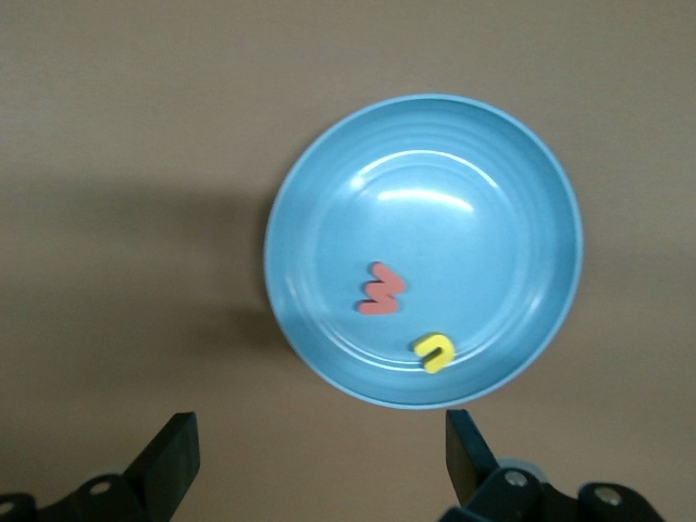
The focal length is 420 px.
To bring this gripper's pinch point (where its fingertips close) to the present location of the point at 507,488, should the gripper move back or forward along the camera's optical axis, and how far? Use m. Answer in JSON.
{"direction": "back", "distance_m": 0.064}

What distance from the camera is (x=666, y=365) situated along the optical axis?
0.31 m

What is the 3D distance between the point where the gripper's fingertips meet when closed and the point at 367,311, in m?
0.12

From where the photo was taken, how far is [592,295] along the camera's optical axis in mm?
293

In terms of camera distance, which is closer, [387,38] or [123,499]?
[123,499]

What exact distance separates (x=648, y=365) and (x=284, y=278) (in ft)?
0.89

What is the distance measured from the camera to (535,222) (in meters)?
0.27

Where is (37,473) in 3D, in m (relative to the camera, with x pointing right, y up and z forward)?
(-0.220, -0.148, 0.294)

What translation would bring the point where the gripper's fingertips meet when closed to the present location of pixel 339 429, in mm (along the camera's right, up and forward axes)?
(3, -60, 138)

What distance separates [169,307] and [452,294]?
18.9 centimetres

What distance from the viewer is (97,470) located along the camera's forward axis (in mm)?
296

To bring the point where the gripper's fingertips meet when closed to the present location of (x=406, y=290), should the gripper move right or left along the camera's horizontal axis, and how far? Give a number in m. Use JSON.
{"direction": "right", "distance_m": 0.048}

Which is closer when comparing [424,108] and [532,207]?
[424,108]

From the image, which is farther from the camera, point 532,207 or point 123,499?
point 532,207

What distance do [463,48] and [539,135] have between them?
0.07m

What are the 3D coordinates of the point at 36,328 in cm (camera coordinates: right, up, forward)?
(-20.6, -4.4, 27.4)

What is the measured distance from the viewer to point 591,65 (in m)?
0.26

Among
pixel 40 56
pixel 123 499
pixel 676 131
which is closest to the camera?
pixel 123 499

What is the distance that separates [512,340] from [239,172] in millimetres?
209

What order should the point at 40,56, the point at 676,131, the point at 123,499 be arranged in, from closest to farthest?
the point at 123,499
the point at 40,56
the point at 676,131

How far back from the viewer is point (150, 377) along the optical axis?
0.28 meters

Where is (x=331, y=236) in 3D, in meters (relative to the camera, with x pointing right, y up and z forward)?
(-0.012, 0.017, 0.269)

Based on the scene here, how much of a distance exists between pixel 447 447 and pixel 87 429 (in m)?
0.27

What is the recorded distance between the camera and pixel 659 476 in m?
0.33

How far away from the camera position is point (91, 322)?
27.6 cm

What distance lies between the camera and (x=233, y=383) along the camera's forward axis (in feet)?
0.95
